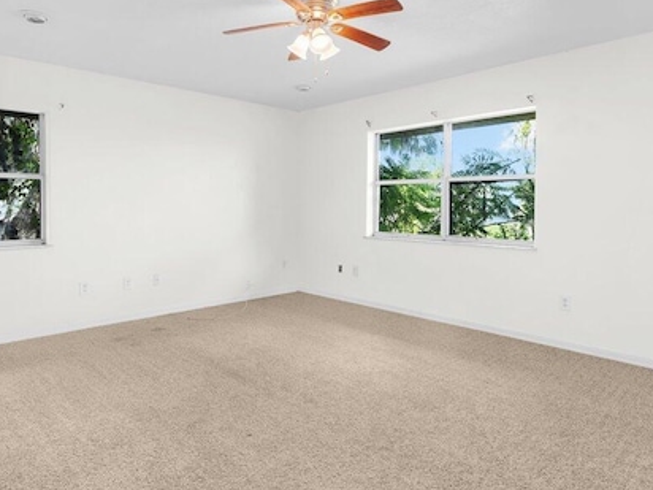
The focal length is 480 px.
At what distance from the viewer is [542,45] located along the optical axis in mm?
3886

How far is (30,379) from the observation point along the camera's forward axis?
3228mm

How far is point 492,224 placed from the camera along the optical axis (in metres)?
4.84

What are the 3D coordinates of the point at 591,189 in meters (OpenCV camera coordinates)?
(2.14, -0.46, 4.04)

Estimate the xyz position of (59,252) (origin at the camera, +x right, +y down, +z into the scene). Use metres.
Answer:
(-2.47, 0.07, 4.34)

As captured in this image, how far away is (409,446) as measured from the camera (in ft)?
8.24

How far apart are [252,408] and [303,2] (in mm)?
2409

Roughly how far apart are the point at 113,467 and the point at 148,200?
3220 mm

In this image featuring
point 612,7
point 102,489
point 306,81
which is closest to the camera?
point 102,489

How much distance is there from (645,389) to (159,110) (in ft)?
15.7

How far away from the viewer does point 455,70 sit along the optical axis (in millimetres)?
4557

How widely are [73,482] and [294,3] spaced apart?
2.48m

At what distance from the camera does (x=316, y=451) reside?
243 cm

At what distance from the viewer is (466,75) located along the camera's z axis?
186 inches

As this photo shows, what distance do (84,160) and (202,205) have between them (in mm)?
1378

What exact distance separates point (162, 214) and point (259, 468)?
135 inches

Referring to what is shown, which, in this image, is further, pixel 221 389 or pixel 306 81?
pixel 306 81

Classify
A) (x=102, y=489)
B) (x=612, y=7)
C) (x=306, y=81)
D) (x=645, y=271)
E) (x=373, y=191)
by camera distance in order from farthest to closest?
(x=373, y=191) > (x=306, y=81) > (x=645, y=271) > (x=612, y=7) > (x=102, y=489)

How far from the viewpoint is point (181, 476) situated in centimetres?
217

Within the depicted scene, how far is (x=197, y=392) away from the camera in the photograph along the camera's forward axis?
3105 millimetres

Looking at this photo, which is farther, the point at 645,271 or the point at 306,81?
the point at 306,81

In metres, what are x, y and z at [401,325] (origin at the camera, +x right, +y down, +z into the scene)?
(0.73, 0.79, 4.90)
